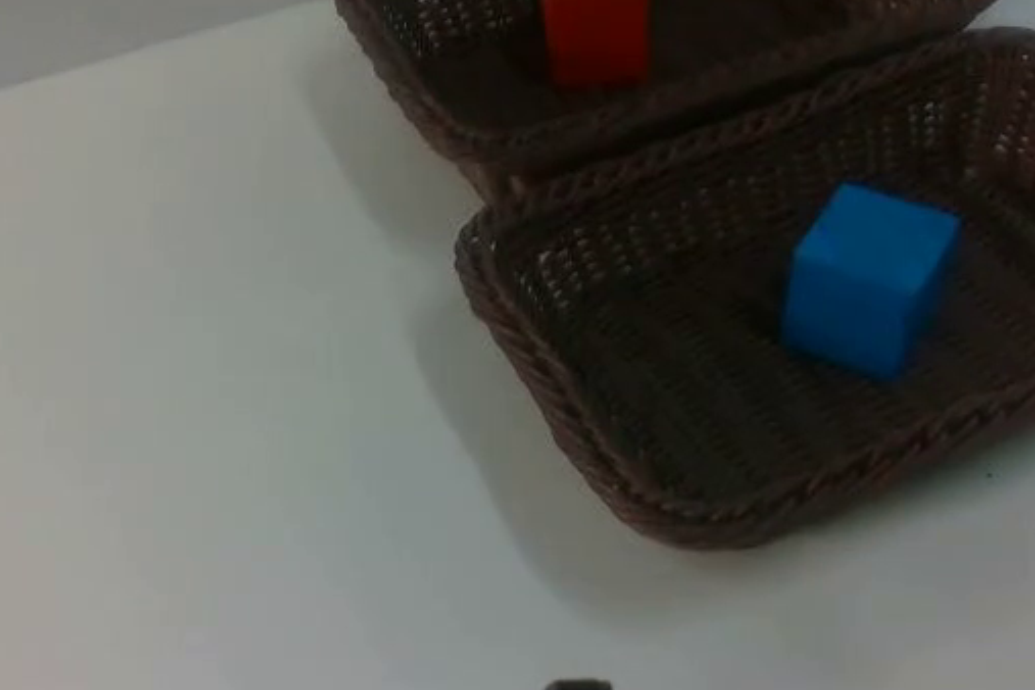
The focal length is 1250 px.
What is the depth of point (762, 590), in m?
0.460
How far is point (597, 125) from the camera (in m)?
0.532
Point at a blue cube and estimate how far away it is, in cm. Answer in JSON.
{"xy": [872, 256], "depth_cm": 48.0}
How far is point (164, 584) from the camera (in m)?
0.481
